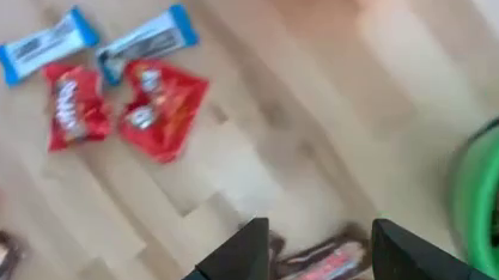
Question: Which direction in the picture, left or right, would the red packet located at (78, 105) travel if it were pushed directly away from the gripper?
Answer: left

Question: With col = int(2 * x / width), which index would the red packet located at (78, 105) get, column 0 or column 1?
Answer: column 0

